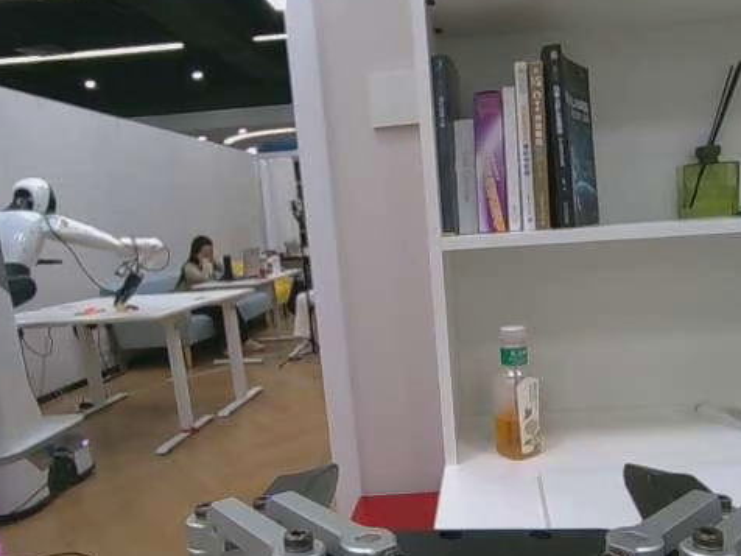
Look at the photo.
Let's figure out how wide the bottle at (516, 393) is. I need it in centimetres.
6.3 cm
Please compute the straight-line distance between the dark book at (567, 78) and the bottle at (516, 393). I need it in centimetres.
47.4 cm
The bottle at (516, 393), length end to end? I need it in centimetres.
20.2 cm
